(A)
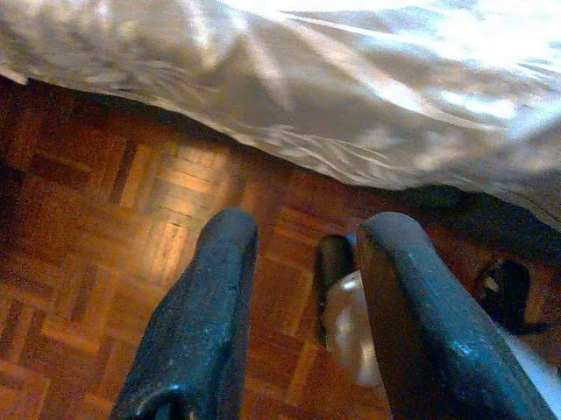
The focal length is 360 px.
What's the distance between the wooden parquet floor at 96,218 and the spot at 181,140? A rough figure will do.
23 centimeters

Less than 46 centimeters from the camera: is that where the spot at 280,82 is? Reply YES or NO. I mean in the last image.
YES

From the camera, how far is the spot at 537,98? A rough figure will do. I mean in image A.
22 centimeters

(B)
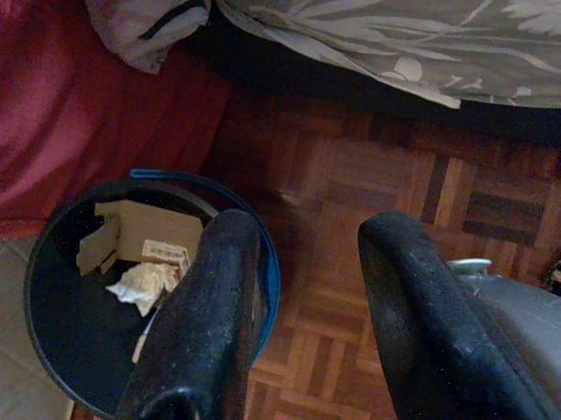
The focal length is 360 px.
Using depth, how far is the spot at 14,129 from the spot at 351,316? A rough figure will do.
60 centimeters

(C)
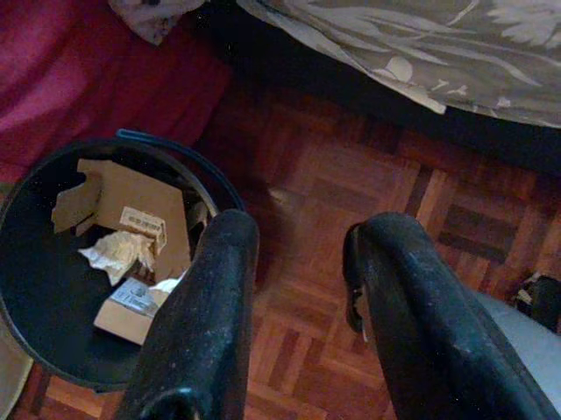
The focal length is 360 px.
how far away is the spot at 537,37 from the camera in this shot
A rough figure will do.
28 centimeters

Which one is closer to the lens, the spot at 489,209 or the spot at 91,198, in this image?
The spot at 91,198

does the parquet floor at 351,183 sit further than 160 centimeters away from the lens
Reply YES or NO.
NO

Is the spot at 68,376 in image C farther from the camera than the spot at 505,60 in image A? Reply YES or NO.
YES

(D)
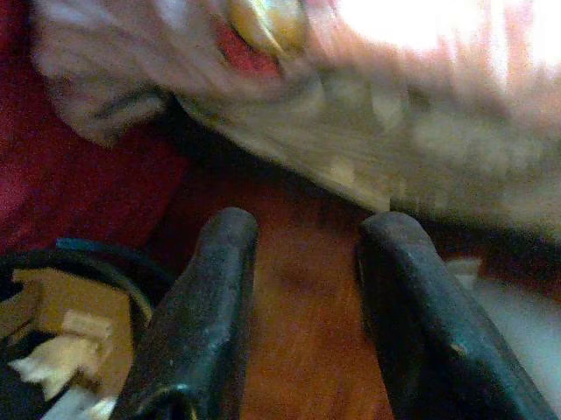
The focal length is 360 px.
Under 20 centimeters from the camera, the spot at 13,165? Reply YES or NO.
NO

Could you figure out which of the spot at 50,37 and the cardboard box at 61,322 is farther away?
The cardboard box at 61,322

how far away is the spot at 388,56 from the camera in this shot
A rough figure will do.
23 centimeters

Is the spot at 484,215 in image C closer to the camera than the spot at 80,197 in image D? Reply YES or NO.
NO

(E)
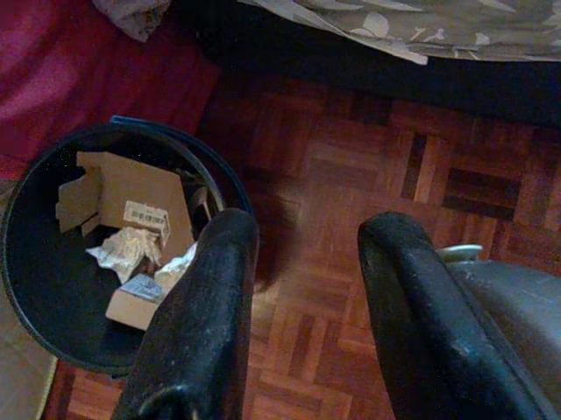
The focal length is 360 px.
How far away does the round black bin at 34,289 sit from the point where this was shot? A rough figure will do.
44 centimeters

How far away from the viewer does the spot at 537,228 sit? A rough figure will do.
64 centimeters

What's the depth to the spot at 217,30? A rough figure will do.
54 centimeters

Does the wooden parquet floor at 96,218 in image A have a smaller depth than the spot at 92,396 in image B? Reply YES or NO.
NO

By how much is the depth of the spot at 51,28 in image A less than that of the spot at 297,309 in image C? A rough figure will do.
41 centimeters

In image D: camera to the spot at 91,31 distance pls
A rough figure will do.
30 centimeters

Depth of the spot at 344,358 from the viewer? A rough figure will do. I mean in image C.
69 centimeters

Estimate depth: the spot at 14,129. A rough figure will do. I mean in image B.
30 centimeters

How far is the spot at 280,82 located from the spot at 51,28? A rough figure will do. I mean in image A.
19 centimeters

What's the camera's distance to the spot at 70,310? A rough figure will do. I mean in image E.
48 centimeters

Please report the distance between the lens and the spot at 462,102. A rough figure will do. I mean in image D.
25 centimeters

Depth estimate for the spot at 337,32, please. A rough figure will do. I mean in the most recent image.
45 centimeters

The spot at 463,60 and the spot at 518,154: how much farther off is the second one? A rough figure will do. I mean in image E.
20 centimeters

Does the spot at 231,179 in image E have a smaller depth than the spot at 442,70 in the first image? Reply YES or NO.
NO

